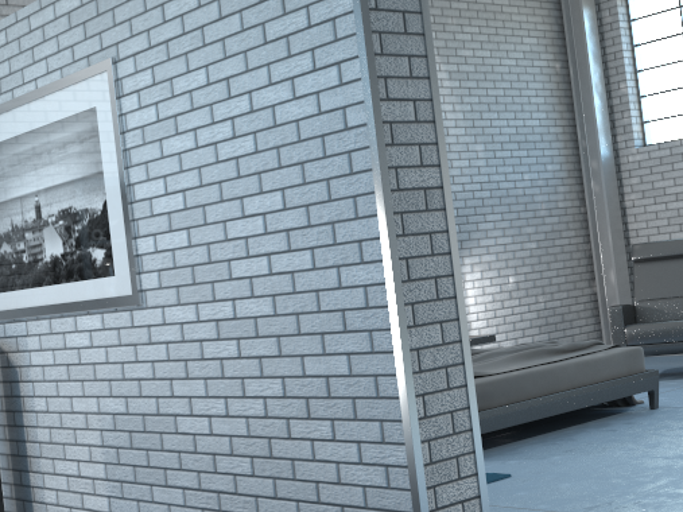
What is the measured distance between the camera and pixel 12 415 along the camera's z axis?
5.75 m

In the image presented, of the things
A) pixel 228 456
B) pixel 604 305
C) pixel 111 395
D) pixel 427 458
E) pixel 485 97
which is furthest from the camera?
pixel 604 305

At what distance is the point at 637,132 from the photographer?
38.2 feet

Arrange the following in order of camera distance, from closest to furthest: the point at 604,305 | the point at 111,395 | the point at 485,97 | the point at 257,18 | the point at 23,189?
the point at 257,18, the point at 111,395, the point at 23,189, the point at 485,97, the point at 604,305

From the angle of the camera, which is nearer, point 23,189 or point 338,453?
point 338,453

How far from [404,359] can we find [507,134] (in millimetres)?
7672

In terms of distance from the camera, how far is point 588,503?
5.34 meters

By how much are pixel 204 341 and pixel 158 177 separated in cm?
68

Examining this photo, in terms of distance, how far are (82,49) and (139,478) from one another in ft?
5.96

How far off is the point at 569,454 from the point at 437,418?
3057mm

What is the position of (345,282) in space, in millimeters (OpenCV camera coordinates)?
(12, 85, 3884)

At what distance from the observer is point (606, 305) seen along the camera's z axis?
461 inches

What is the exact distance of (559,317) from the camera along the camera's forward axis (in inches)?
449

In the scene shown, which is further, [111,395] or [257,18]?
[111,395]

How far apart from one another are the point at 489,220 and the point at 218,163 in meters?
6.75

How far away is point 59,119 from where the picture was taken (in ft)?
16.9

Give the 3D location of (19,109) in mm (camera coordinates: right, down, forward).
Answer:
(-1481, -672, 5430)

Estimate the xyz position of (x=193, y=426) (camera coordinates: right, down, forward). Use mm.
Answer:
(-573, 658, 4598)

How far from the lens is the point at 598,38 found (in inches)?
459

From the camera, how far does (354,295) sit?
385 centimetres

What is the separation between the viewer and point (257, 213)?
420cm

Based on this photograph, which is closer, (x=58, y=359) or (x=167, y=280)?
(x=167, y=280)

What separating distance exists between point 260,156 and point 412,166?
24.3 inches
